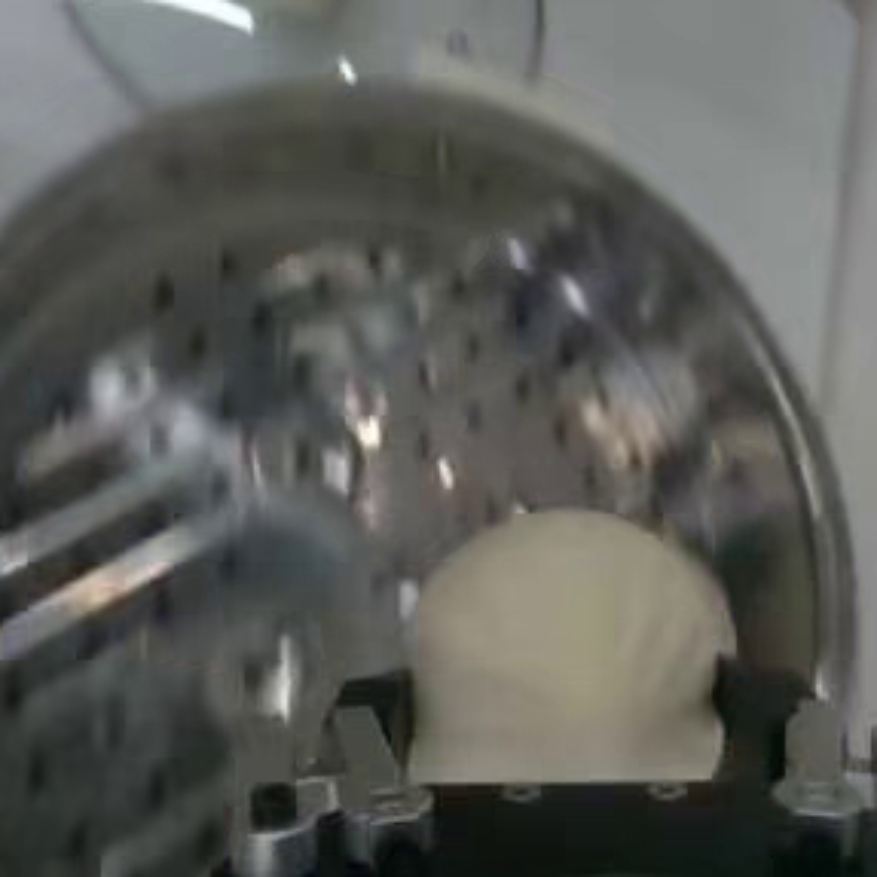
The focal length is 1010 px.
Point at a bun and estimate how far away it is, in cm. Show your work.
Location: (569, 643)
Edges: (417, 647), (734, 647)
Size in pixels = 734 − 417 = 317 px
Actual size ≈ 7.2 cm
Depth = focal length × actual size / size in pixels = 1010 × 7.2 / 317 = 22.9 cm
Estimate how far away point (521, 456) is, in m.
0.38
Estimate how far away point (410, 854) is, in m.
0.15
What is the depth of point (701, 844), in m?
0.15
